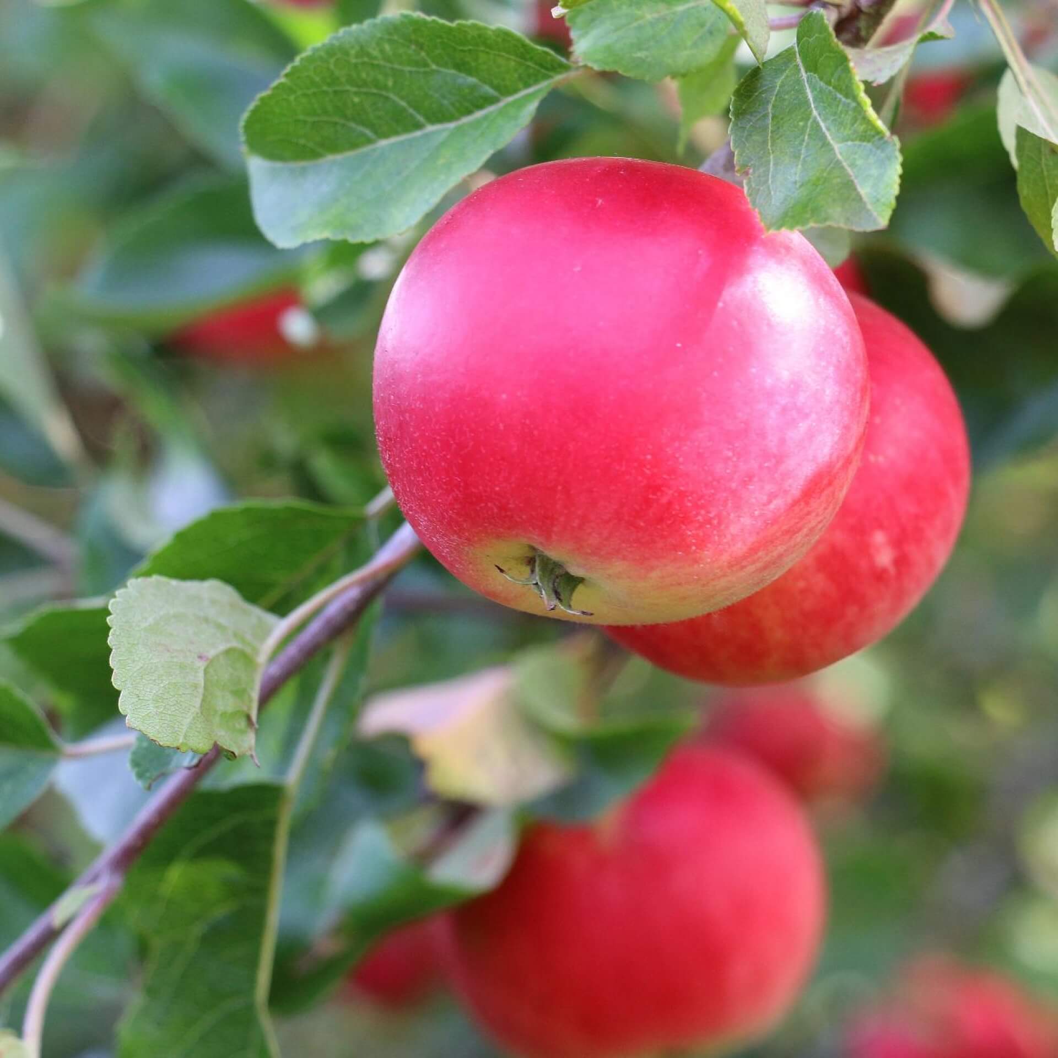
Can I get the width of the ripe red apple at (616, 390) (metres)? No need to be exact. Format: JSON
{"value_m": 0.07}
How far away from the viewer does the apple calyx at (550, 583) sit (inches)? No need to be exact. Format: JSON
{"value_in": 11}
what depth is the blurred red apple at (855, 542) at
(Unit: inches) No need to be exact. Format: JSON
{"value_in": 12}
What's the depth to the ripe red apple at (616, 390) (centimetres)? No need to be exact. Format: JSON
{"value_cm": 26}
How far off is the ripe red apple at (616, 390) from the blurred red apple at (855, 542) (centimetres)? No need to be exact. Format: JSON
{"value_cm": 6}
